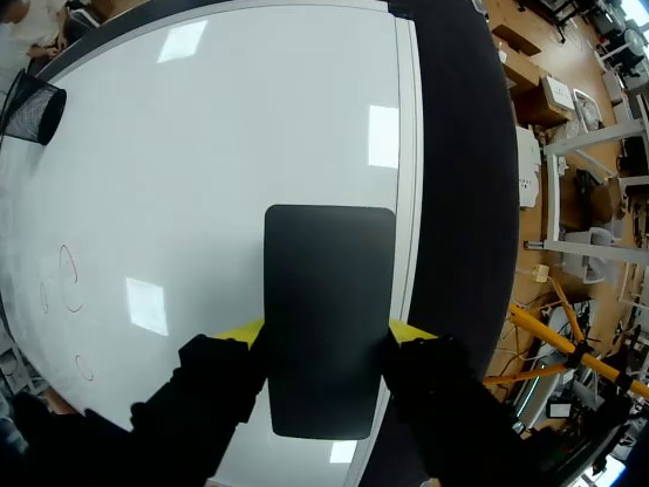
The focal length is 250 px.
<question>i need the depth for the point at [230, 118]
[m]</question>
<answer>Its depth is about 0.150 m.</answer>
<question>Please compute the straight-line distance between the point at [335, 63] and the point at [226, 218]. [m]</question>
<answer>Best guess: 0.138 m.</answer>
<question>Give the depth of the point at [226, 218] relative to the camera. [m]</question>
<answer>About 0.158 m.</answer>
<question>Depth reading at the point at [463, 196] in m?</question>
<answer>Around 0.160 m.</answer>
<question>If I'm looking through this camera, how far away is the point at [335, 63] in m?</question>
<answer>0.147 m or so.</answer>
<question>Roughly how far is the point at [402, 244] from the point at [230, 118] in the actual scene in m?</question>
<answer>Around 0.149 m, point to point.</answer>
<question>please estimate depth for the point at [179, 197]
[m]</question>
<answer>Depth: 0.155 m.</answer>
